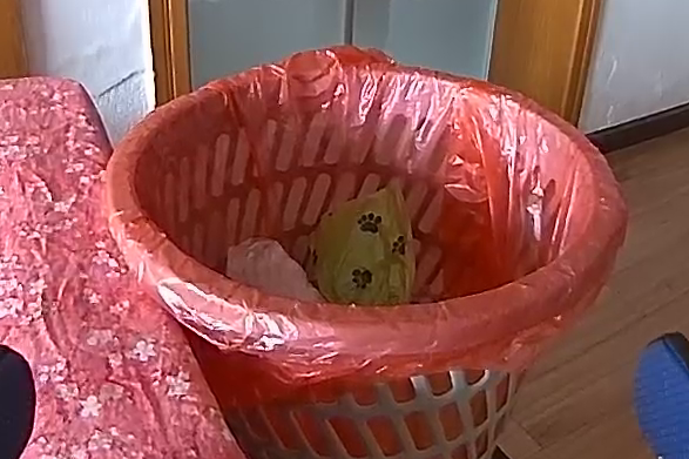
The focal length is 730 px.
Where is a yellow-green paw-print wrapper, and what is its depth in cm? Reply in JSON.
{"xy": [360, 247], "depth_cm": 51.3}
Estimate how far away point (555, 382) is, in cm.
118.5
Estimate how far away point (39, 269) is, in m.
0.32
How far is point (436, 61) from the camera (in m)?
1.84
